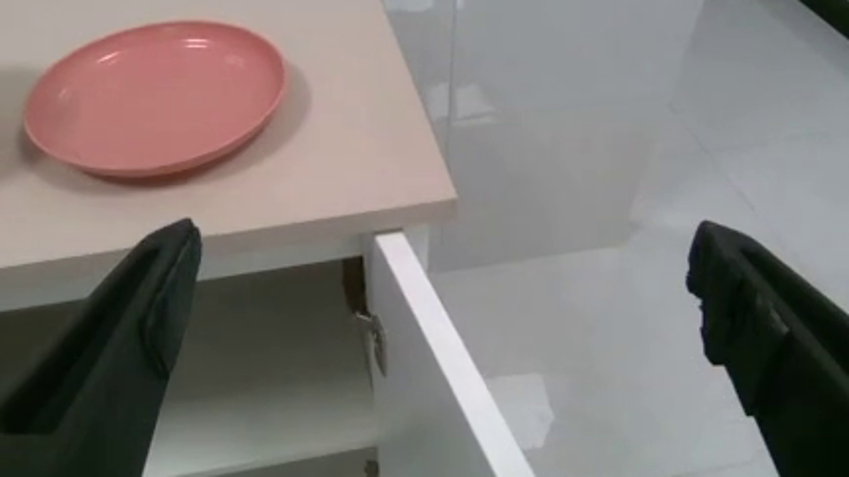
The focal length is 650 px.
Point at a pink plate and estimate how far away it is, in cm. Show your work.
Position in the image: (156, 99)
Endpoints: (23, 119), (285, 81)
Span in the image = √((285 - 23)² + (119 - 81)²) = 265 px
True span ≈ 16.6 cm
Distance = focal length · true span / span in the image = 650 · 16.6 / 265 = 40.7 cm
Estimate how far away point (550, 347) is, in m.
1.19
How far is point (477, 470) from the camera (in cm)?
31.4
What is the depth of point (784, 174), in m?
1.46
